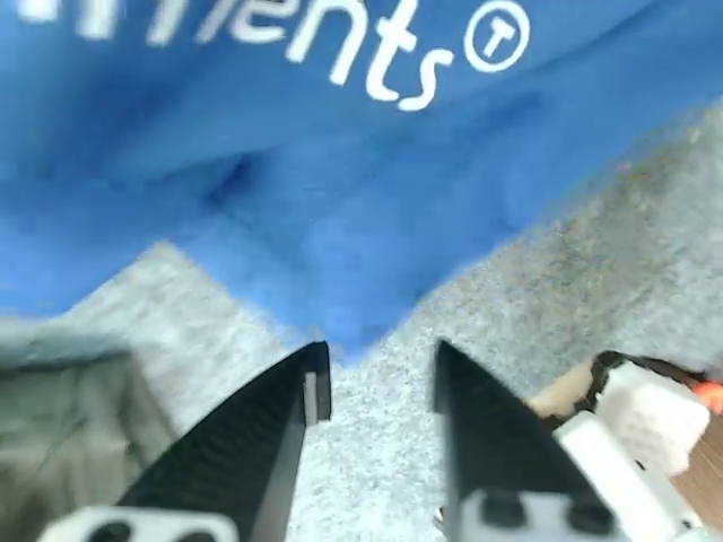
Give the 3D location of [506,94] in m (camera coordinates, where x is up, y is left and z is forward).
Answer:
(0.042, -0.038, 0.126)

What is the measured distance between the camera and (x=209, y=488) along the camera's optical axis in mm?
83

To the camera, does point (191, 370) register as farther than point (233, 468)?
Yes

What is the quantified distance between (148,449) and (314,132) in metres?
0.12

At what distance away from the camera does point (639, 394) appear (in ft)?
0.66

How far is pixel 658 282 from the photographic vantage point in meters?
0.18

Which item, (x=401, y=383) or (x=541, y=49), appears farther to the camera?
(x=401, y=383)

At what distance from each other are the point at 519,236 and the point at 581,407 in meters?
0.11

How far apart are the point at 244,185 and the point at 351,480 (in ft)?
0.48

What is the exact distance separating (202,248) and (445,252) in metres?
0.07

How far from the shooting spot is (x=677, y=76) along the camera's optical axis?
0.428ft

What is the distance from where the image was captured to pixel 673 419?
0.21 m

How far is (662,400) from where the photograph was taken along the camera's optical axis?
0.20 metres

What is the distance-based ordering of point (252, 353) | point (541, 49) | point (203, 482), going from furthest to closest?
point (252, 353)
point (541, 49)
point (203, 482)

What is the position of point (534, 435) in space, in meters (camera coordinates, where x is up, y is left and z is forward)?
(-0.032, -0.034, 0.097)

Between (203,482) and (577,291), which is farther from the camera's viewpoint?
(577,291)

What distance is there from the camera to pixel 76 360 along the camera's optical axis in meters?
0.15

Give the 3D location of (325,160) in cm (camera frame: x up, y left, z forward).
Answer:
(2.6, 0.6, 12.7)

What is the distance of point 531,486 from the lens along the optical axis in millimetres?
82

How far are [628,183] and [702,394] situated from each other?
0.13 metres

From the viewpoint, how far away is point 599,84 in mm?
129

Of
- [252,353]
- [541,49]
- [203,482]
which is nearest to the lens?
[203,482]

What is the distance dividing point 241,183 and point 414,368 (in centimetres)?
9.2
